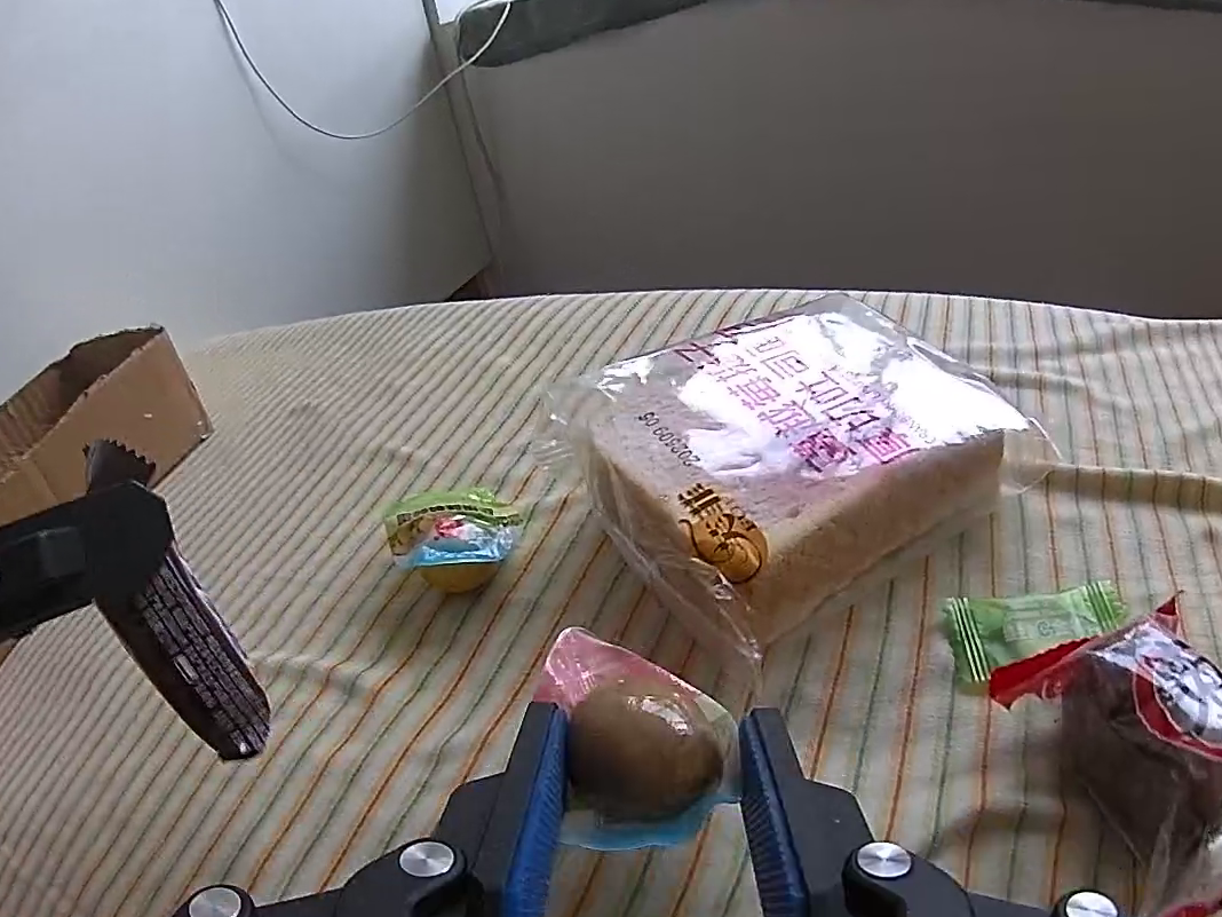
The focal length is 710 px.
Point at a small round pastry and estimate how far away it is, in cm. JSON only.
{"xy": [643, 745], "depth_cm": 11.2}
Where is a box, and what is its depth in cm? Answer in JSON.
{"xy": [128, 389], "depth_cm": 26.5}
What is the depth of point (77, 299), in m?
0.353
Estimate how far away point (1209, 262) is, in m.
0.498
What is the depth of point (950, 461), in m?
0.165
